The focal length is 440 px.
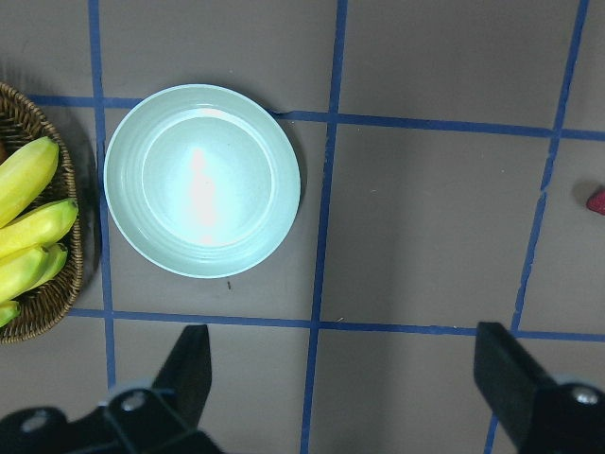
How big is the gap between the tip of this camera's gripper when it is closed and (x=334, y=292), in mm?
352

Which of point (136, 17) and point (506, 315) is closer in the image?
point (136, 17)

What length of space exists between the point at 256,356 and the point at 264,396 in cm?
5.7

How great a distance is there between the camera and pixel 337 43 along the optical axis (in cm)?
43.9

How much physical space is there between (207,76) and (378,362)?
1.238ft

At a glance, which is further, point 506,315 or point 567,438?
point 506,315

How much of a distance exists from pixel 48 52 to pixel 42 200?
147 millimetres

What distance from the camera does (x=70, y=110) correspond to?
0.448 metres

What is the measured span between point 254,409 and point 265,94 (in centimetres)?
37.4

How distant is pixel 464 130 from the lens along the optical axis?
0.464m

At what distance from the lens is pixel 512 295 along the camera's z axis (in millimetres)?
515

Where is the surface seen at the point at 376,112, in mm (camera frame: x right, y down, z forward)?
(69, -118, 457)

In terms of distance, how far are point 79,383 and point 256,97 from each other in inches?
15.68

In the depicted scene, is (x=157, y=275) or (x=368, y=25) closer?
(x=368, y=25)

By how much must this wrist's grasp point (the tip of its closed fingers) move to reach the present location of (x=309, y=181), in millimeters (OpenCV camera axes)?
(-12, -86, 314)

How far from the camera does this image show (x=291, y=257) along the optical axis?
0.495 m

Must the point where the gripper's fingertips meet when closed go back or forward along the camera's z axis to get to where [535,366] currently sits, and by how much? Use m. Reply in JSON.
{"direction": "back", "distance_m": 0.045}

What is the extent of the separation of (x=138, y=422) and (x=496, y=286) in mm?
490

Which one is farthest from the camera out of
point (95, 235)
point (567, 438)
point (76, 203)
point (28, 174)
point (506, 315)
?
point (506, 315)

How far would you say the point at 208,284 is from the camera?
19.73 inches

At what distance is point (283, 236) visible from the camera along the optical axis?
0.465 meters

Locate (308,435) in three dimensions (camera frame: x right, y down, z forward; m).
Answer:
(-0.002, 0.266, 0.560)

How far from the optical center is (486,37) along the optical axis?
442mm

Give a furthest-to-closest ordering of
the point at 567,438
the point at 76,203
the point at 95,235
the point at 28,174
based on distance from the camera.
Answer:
the point at 95,235 > the point at 76,203 > the point at 28,174 > the point at 567,438

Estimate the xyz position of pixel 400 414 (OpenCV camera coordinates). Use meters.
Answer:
(0.113, 0.238, 0.555)

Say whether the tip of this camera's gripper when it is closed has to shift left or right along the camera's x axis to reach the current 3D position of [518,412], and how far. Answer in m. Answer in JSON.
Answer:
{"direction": "right", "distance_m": 0.042}

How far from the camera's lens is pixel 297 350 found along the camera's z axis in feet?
1.729
